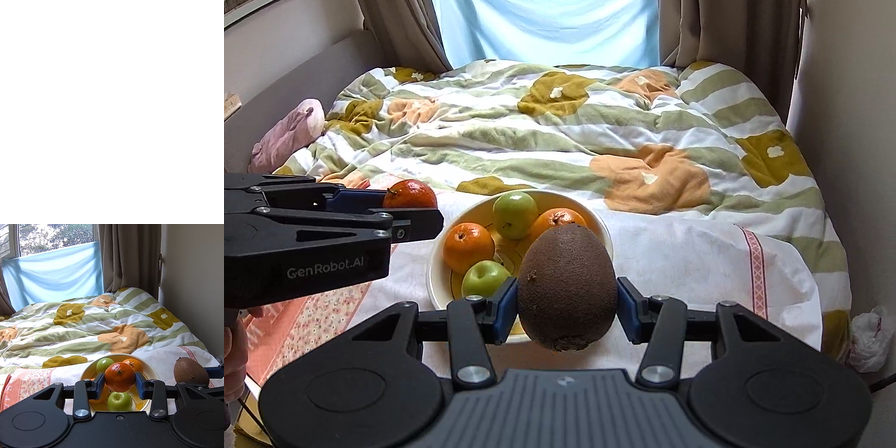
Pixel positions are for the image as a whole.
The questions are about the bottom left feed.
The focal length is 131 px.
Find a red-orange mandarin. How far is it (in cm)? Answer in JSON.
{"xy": [119, 376], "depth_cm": 13.5}
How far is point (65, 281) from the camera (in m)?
1.217
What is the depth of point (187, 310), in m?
0.997
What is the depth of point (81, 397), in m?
0.078
